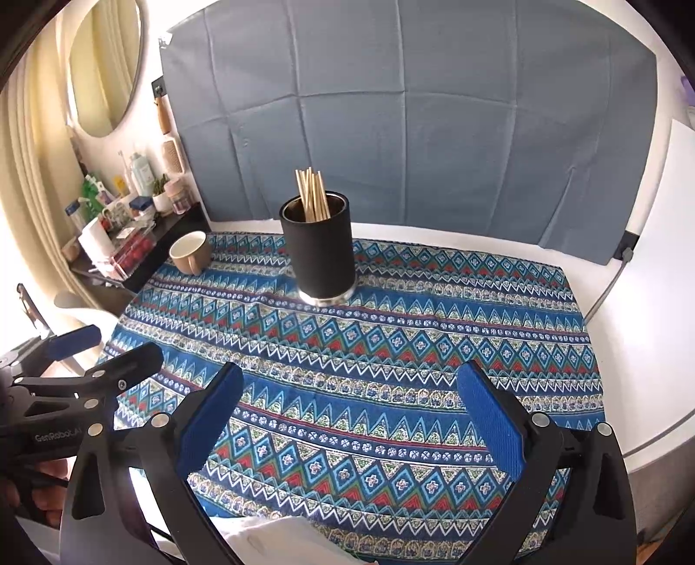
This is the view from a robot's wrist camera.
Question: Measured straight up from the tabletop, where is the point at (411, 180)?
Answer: 12.8 cm.

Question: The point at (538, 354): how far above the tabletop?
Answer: 0.0 cm.

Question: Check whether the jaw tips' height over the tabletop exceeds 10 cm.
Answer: Yes.

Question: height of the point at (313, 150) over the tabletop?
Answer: 18.9 cm.

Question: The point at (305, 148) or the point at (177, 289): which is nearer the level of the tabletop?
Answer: The point at (177, 289).

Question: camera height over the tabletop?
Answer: 34.6 cm.

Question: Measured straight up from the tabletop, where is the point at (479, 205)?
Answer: 9.2 cm.

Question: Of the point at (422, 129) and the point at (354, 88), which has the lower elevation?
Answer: The point at (422, 129).

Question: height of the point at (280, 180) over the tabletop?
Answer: 11.8 cm.

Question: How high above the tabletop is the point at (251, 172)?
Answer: 14.4 cm.

